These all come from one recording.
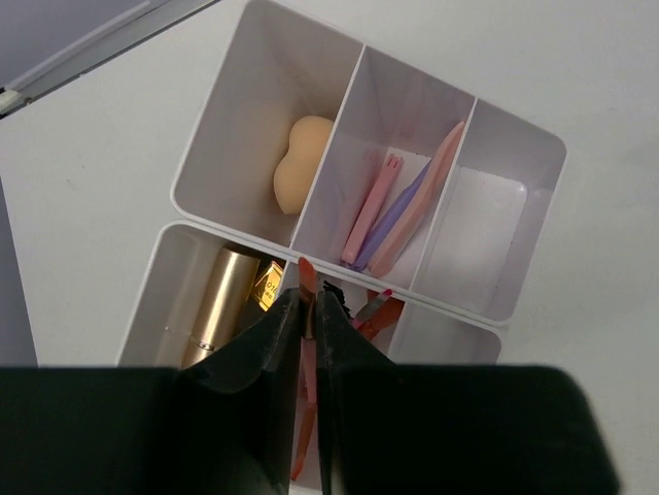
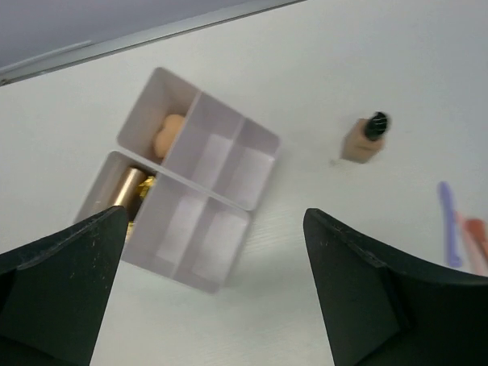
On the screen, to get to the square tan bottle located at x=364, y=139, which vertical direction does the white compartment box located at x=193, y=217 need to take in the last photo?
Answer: Up
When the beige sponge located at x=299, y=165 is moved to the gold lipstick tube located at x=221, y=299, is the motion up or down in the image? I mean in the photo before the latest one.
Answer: Down
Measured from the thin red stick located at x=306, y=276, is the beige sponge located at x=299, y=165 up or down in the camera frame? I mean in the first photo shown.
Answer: Up
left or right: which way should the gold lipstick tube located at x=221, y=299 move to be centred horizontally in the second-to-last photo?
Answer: Right
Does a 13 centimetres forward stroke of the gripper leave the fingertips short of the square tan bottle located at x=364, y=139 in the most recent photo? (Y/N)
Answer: Y
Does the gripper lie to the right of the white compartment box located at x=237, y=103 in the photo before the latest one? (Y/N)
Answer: Y
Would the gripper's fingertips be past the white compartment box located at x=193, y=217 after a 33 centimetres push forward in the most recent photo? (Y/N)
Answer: Y
